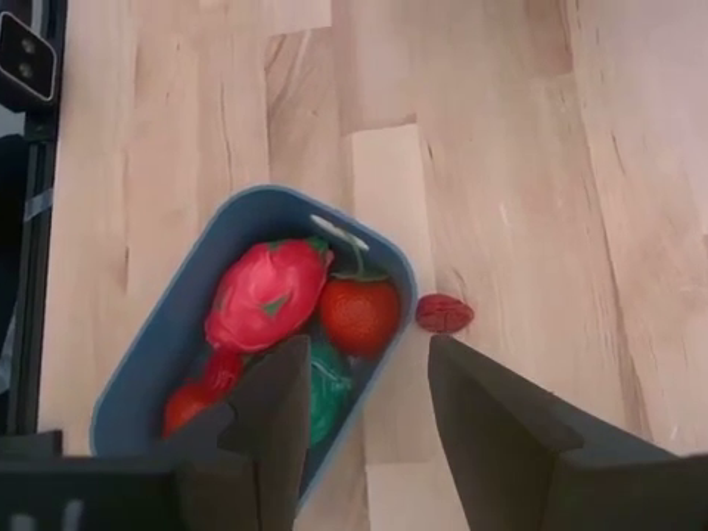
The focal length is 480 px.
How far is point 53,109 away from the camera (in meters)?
0.32

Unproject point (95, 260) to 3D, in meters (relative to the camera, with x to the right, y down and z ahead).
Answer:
(-0.166, -0.003, 0.299)

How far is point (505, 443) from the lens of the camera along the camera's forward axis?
71 millimetres

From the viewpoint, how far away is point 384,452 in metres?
0.25

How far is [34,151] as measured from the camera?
32.1 centimetres

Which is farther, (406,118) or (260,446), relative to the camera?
(406,118)

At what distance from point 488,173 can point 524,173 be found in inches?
0.76

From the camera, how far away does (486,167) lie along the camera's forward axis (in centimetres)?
28.0

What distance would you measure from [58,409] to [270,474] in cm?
28.3

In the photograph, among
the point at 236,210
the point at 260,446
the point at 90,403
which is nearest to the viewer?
the point at 260,446

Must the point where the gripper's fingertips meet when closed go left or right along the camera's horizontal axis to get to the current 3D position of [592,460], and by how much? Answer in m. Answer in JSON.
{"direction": "right", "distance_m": 0.022}

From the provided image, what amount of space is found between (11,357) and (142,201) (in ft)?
0.45

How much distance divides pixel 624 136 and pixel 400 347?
6.79 inches

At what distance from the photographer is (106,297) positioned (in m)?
0.29

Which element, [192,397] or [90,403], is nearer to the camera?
[192,397]

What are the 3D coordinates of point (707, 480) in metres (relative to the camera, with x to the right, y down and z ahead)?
(0.028, 0.017, 0.039)

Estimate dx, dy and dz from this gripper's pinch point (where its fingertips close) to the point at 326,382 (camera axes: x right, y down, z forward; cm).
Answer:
(-1.9, 4.0, 13.2)

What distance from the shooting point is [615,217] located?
0.868 feet

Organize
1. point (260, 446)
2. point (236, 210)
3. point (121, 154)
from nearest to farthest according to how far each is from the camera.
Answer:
point (260, 446)
point (236, 210)
point (121, 154)

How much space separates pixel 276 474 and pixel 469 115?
26.3cm

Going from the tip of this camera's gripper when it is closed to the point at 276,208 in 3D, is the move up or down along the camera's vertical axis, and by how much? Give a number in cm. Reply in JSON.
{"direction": "up", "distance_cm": 4.7}

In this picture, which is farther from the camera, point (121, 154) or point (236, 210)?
point (121, 154)

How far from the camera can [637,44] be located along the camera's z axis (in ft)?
0.93

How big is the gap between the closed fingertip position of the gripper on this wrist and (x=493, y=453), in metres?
0.04

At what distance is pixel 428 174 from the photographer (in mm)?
283

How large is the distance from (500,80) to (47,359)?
32.7cm

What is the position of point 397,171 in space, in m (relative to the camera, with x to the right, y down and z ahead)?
(0.025, -0.055, 0.286)
